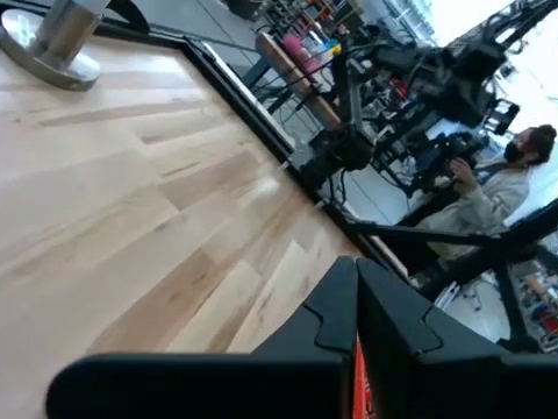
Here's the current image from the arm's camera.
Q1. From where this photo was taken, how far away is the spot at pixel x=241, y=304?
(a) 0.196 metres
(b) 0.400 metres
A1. (b)

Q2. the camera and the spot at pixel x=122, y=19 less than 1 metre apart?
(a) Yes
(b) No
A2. (a)

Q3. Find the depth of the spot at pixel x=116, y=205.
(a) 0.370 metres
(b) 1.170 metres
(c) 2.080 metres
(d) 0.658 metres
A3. (a)

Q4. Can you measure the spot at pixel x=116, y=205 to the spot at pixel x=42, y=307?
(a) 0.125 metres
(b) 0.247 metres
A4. (a)

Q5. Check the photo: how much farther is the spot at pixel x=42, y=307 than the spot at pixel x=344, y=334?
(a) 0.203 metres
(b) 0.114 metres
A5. (a)

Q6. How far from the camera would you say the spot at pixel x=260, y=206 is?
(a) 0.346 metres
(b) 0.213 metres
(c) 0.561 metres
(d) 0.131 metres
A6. (c)

